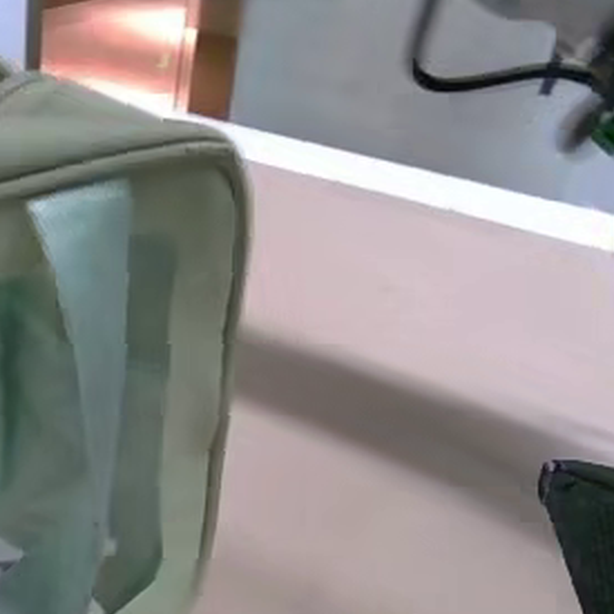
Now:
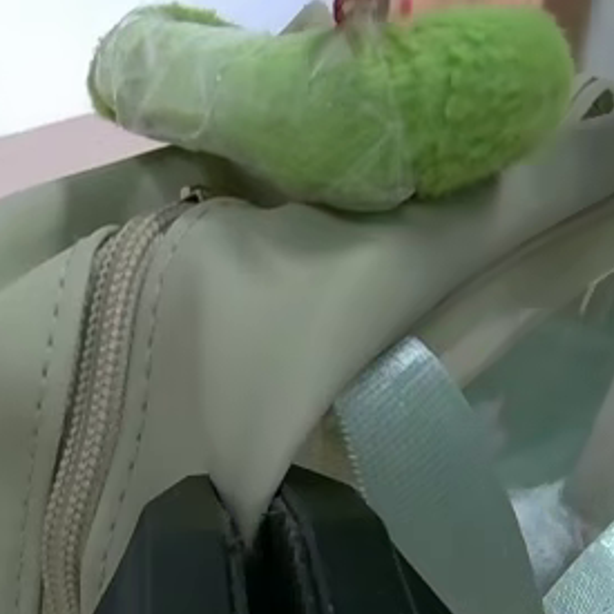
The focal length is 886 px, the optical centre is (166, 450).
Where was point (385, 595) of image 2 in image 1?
on the gripper
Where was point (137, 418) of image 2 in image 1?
out of view
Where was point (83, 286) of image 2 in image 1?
out of view
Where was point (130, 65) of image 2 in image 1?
out of view
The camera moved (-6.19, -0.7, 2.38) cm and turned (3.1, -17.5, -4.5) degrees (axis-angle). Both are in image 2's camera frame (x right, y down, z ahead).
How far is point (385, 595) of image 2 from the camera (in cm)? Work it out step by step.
Same point in image 1: it moves with the camera, so can't triangulate
Estimated depth ≈ 7.0 cm
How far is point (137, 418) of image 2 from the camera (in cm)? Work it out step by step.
Same point in image 1: out of view, so can't triangulate
Estimated depth ≈ 11.2 cm
